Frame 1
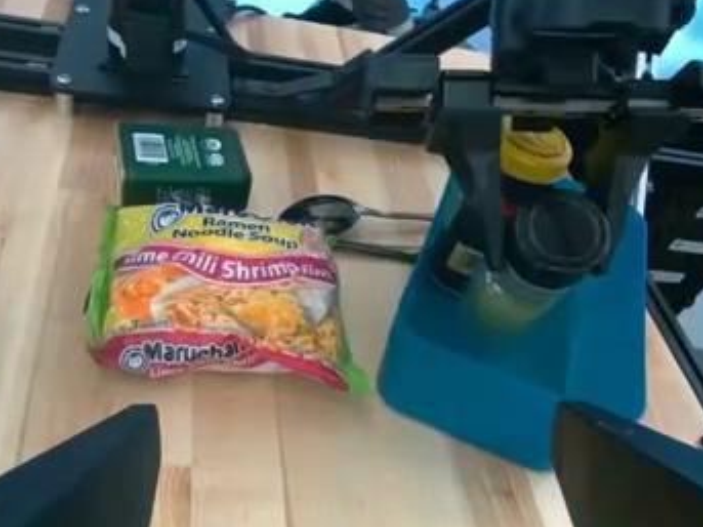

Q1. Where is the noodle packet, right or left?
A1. left

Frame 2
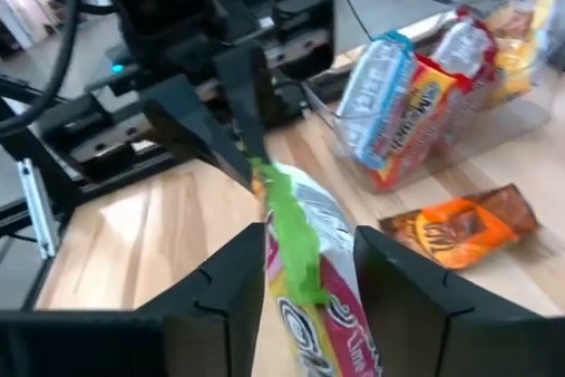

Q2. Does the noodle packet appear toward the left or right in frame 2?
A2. right

